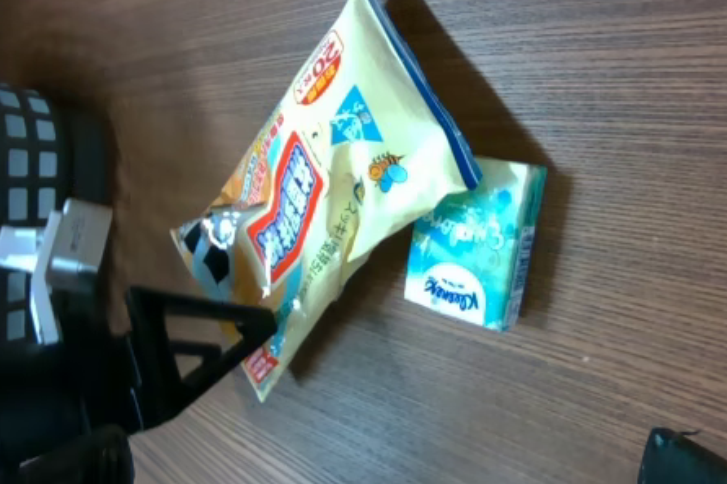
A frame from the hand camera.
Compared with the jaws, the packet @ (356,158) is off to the left.
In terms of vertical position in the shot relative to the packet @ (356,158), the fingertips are further down.
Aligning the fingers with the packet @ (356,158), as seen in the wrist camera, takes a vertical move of 1.1 centimeters up.
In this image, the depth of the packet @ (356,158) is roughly 24.5 centimeters.
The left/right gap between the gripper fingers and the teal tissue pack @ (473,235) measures 3.8 centimeters to the right.
